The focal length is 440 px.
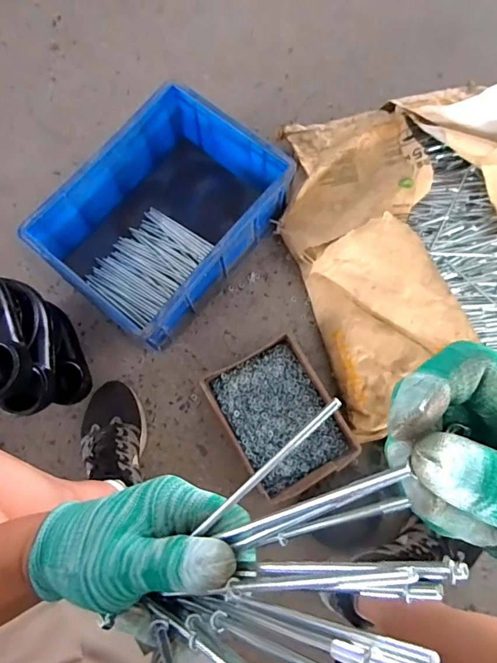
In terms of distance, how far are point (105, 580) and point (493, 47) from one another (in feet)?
4.164

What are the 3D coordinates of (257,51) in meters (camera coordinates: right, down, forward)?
(0.020, -0.626, 0.979)

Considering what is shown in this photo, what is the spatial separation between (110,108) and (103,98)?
0.090 ft

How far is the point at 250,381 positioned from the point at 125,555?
54.3cm

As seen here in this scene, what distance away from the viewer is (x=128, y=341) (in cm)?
83.9

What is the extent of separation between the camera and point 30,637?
36.4 cm

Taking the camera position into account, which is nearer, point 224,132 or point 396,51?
point 224,132

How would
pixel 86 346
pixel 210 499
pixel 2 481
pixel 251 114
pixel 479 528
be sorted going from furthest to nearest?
1. pixel 251 114
2. pixel 86 346
3. pixel 2 481
4. pixel 210 499
5. pixel 479 528

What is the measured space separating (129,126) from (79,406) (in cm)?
51.2

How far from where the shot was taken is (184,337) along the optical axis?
825 mm

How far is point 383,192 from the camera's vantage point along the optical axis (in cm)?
77.5

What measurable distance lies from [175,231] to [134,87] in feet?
1.186

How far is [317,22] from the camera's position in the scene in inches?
39.08

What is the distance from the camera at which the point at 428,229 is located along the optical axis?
0.802 metres

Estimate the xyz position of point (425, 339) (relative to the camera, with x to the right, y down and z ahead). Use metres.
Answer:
(0.299, 0.013, 0.741)

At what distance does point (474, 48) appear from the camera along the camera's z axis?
0.988 metres

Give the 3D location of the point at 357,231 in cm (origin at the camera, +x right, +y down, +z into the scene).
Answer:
(18.4, -16.8, 73.8)

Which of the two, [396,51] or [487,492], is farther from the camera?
[396,51]

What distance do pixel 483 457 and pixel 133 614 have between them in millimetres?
211

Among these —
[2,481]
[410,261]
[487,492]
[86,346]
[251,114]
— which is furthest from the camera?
[251,114]

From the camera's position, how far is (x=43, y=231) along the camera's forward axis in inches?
29.62

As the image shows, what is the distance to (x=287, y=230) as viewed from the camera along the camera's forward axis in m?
0.827
